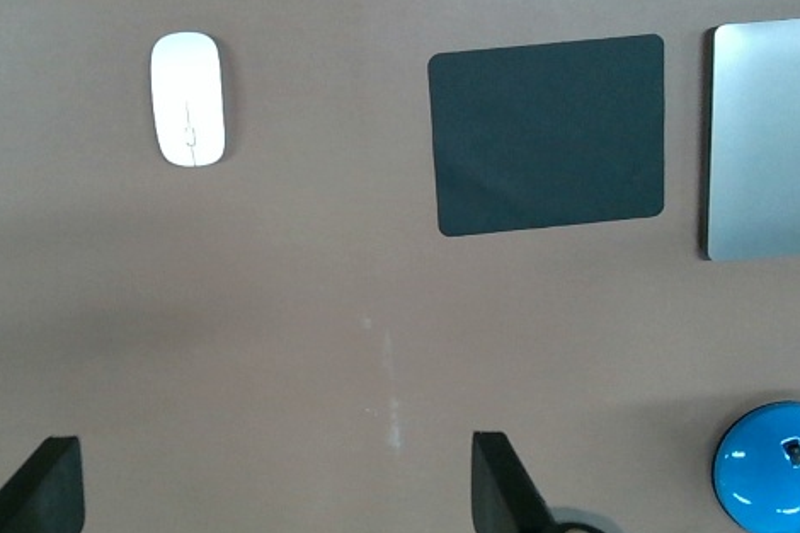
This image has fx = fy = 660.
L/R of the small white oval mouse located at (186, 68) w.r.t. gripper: left
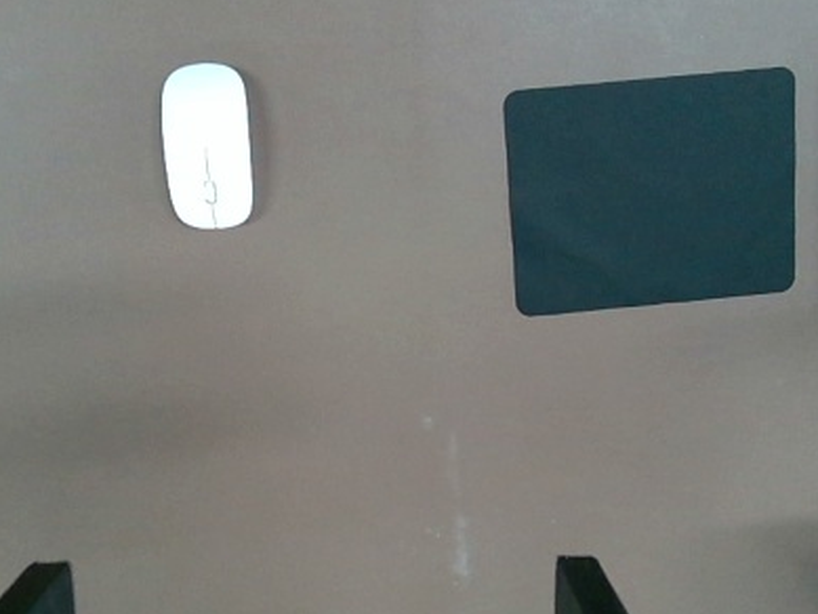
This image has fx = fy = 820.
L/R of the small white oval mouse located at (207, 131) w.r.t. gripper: left
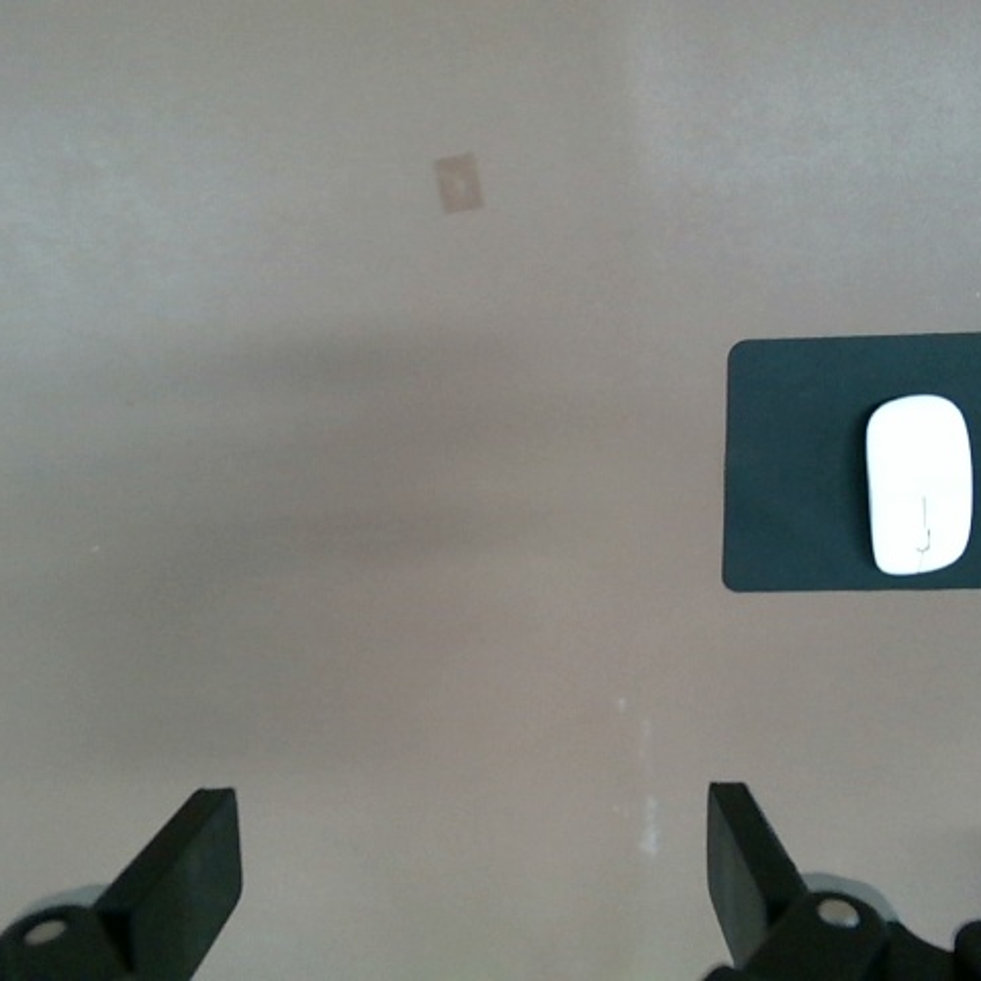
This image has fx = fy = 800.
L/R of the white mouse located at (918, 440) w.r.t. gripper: right
